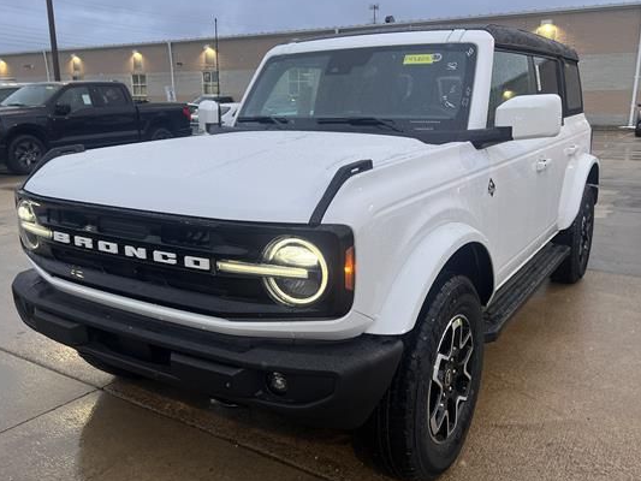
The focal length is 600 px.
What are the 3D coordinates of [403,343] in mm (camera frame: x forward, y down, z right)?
(2137, 368, 297)

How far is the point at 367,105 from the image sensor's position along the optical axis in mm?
3311

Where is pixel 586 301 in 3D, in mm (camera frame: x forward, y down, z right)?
(4719, 478, 2095)

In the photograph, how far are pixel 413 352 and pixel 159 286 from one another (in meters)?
0.98

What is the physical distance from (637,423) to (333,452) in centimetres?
151

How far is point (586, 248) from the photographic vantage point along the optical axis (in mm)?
5249

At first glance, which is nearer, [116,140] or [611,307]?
[611,307]

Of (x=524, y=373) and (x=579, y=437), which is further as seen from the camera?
(x=524, y=373)

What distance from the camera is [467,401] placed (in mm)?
2692

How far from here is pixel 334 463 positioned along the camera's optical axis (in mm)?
2681

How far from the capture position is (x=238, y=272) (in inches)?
79.6

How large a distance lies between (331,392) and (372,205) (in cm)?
64

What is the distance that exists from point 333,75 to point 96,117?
10.2m

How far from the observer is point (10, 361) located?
3.72m

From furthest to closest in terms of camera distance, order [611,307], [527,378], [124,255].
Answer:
[611,307] → [527,378] → [124,255]

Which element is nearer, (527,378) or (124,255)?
(124,255)

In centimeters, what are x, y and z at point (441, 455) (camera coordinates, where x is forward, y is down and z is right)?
(249, 89, 51)

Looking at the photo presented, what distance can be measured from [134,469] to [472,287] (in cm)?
170

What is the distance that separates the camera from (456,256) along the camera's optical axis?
2620mm

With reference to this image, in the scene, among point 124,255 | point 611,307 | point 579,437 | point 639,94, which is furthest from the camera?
point 639,94

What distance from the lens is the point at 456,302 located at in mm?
2455

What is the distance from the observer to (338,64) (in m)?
3.55

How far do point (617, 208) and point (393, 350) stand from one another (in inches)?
298
